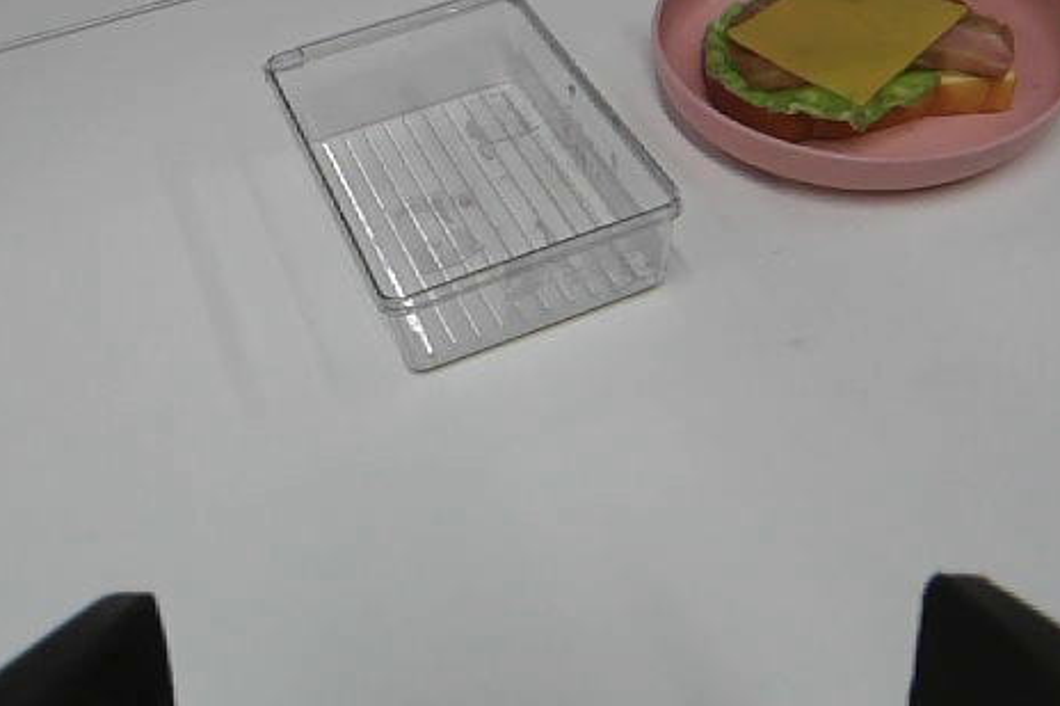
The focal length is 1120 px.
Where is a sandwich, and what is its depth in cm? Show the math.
Location: (837, 51)
Edge pixels: (703, 58), (1013, 41)
Span in the image = √((1013 - 703)² + (58 - 41)²) = 310 px
Actual span ≈ 14.9 cm
Depth = focal length · actual span / span in the image = 1120 · 14.9 / 310 = 53.8 cm
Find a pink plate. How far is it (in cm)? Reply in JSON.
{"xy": [933, 151], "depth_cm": 53.8}
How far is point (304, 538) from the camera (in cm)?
42.7
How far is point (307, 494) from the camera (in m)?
0.440
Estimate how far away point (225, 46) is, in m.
0.648
